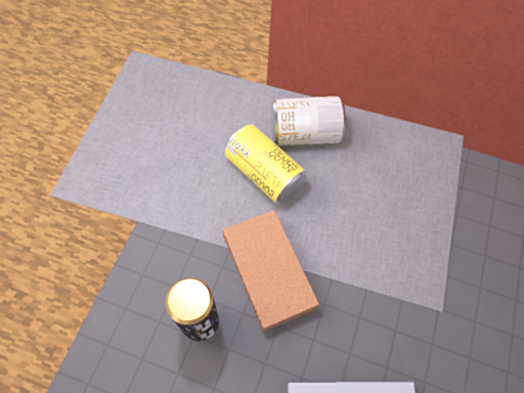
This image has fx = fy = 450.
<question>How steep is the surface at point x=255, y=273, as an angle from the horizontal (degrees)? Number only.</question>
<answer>0</answer>
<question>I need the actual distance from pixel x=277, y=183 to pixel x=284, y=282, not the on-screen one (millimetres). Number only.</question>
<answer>142</answer>
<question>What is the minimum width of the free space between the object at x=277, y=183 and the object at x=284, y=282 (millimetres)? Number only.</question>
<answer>13</answer>
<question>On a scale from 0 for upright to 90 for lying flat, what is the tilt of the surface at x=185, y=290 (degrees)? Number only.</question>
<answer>90</answer>
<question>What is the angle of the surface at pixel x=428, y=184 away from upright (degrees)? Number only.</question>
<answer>90</answer>
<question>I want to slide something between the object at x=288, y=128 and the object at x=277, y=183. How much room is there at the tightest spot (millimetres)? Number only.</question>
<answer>7</answer>
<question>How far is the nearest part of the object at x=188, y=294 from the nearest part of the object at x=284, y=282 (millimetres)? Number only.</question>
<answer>48</answer>
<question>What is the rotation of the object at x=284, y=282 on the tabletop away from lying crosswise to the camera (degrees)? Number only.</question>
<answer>67</answer>
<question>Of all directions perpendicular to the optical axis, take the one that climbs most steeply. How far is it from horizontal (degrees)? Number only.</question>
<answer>26</answer>
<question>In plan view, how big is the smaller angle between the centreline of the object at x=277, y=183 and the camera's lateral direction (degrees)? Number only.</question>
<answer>46</answer>
